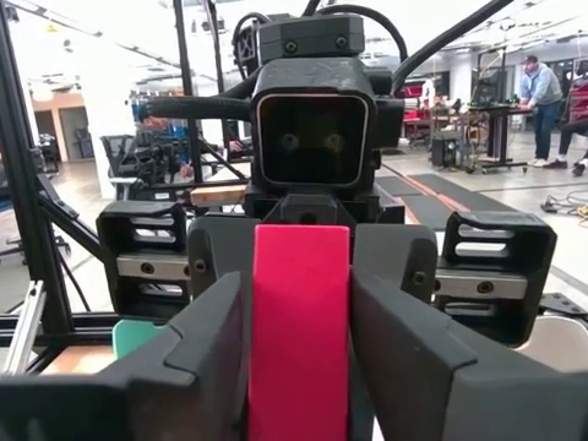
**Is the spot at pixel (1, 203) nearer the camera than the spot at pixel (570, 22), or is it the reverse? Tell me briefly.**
The closer one is the spot at pixel (1, 203).

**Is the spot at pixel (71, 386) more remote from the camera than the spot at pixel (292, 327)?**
No

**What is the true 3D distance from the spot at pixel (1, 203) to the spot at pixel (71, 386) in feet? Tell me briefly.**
roughly 14.5ft

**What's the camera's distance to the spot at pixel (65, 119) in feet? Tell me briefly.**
Around 15.8ft.

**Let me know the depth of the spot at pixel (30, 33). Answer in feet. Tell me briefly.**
14.0ft from the camera.

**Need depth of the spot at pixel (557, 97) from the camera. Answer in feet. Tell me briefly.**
The spot at pixel (557, 97) sits about 15.8ft away.

